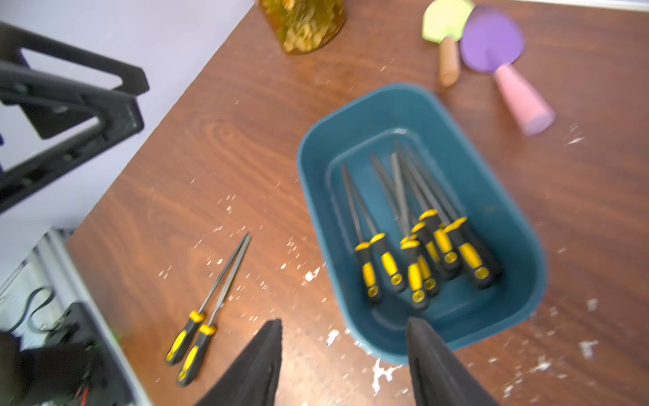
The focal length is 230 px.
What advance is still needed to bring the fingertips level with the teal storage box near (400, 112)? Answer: Still 237 millimeters.
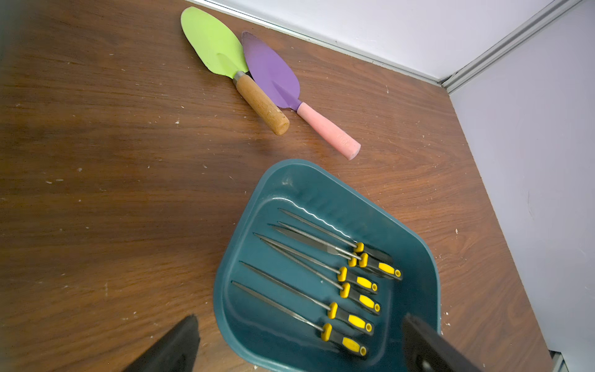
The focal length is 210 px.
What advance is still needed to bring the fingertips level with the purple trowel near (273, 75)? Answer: Still 279 millimeters.
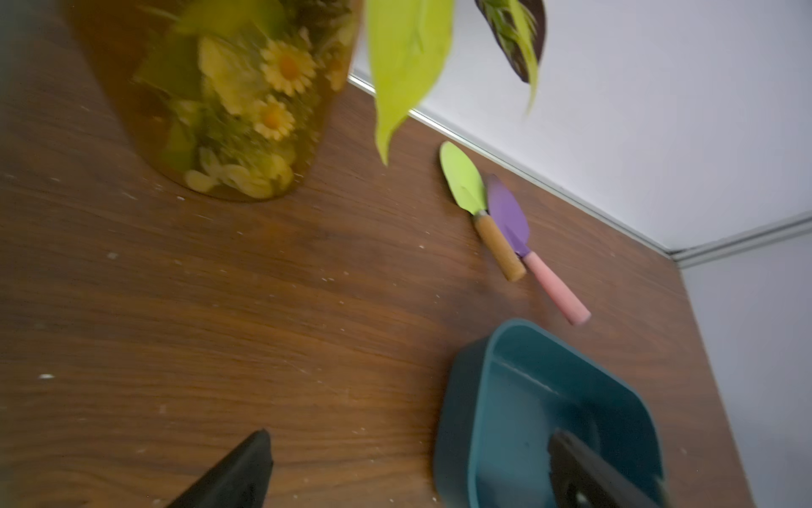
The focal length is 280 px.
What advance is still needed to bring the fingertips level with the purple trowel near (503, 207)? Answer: Still 324 millimeters.
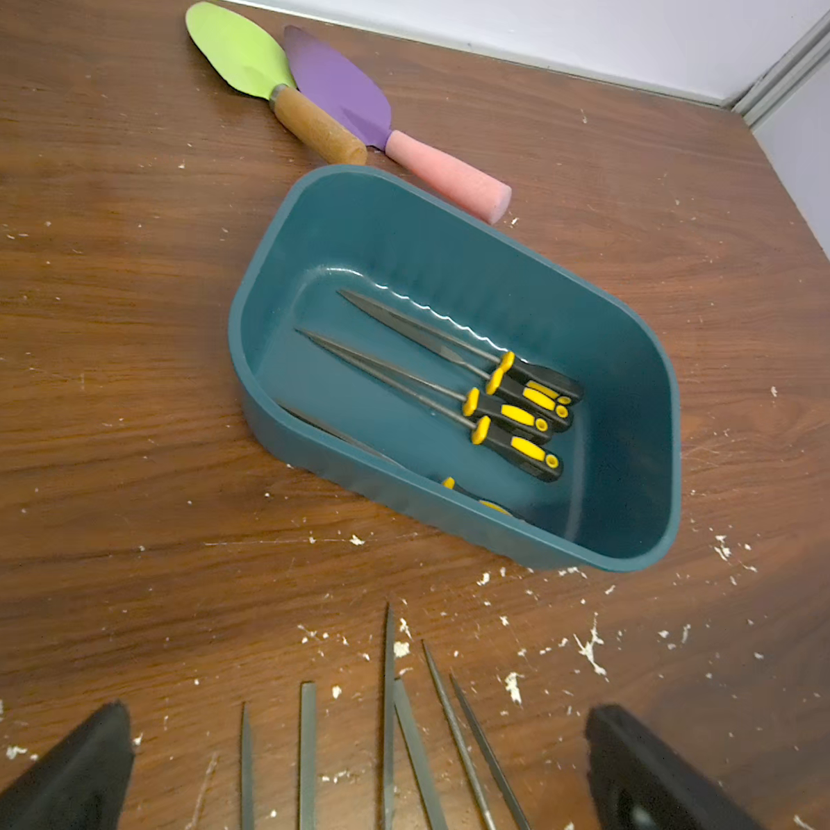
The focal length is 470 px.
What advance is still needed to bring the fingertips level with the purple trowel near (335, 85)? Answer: Still 391 millimeters.
